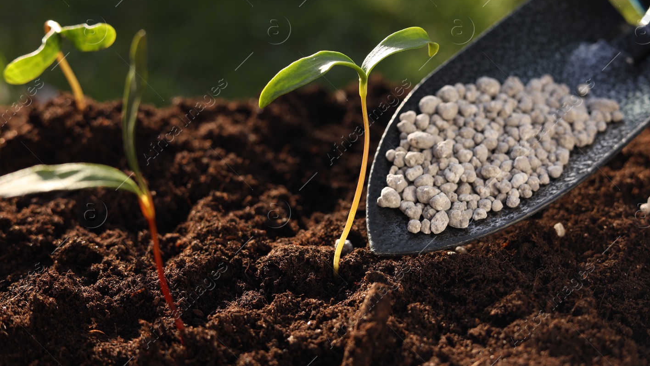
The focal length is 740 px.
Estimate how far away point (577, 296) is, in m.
0.194
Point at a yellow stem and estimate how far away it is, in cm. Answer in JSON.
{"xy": [359, 181], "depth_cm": 19.4}
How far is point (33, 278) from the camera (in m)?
0.201
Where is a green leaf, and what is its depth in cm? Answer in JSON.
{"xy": [134, 97], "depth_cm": 15.6}
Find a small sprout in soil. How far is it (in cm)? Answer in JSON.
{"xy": [321, 67], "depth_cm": 17.6}
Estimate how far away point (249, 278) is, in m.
0.203
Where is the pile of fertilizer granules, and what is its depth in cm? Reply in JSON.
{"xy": [485, 148], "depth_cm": 22.1}
